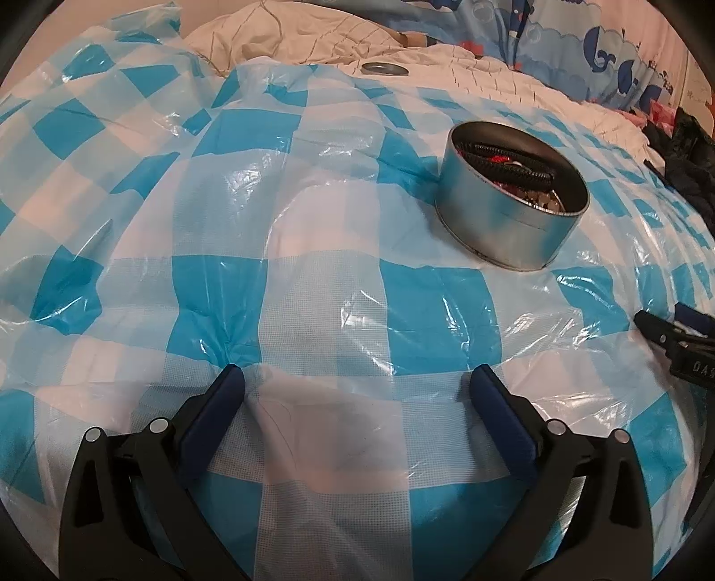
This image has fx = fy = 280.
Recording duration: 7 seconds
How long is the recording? The recording is 7 seconds long.
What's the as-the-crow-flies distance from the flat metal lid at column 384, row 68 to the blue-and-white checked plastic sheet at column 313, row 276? Approximately 58.8 cm.
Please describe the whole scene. A crinkled blue-and-white checked plastic sheet is spread over a surface, with an open silver tin holding a few items standing on it. Behind it are cream fabric, a flat round metal piece and a blue patterned cloth. Two dark gripper fingers reach in from the bottom edge.
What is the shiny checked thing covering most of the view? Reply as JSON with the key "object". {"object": "plastic sheet"}
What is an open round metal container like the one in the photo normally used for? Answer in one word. Storage
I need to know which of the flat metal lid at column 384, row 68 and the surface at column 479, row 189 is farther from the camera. The flat metal lid at column 384, row 68.
